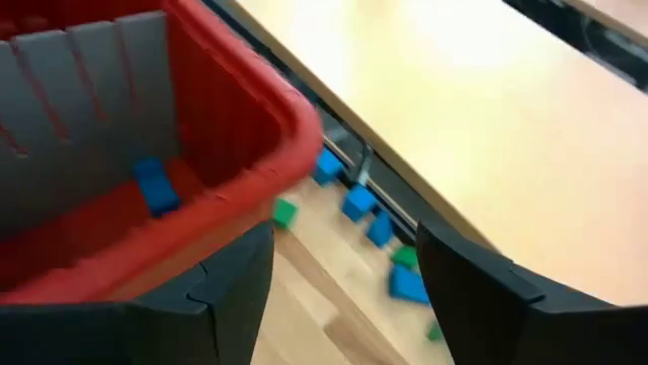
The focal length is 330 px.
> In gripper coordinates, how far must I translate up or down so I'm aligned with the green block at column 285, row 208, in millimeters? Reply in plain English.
In the gripper's frame, the vertical correction needed to align with the green block at column 285, row 208 is 108 millimeters down.
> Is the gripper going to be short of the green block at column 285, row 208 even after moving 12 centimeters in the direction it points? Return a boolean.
true
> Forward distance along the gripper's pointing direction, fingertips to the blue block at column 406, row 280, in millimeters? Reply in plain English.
Only counting the approach direction, the blue block at column 406, row 280 is forward of the fingertip plane by 211 millimeters.
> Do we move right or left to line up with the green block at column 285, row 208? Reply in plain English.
Relative to the gripper, the green block at column 285, row 208 is on the left.
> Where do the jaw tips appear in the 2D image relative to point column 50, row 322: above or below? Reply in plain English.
In the 2D image, the jaw tips are above point column 50, row 322.
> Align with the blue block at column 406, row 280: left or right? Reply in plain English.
In this image, the blue block at column 406, row 280 sits on the gripper's right.
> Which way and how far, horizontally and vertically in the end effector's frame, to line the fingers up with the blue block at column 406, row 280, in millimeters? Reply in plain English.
The in-plane displacement from the gripper axis to the blue block at column 406, row 280 amounts to 83 millimeters right and 175 millimeters down.
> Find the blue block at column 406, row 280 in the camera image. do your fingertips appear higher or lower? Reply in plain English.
The fingertips are higher in the camera image.
